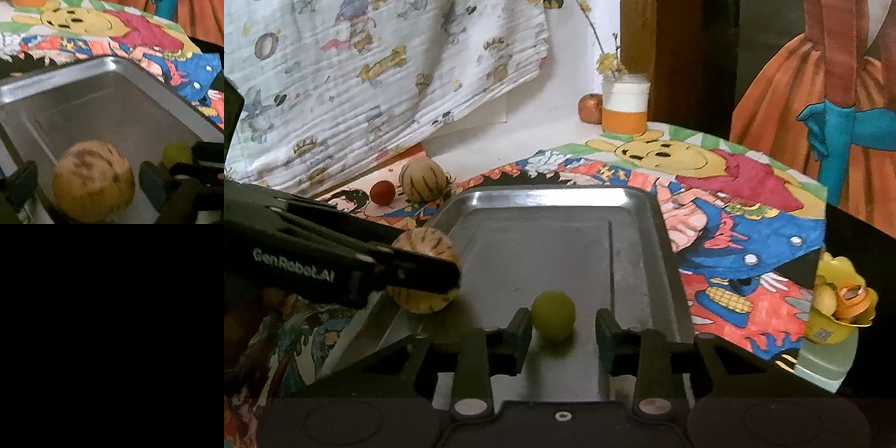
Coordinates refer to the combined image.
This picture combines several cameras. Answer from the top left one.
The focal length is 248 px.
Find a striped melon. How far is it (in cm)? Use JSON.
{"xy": [93, 182], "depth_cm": 13.5}
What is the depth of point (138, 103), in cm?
27.3
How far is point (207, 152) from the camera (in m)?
0.202
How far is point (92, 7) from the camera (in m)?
0.514
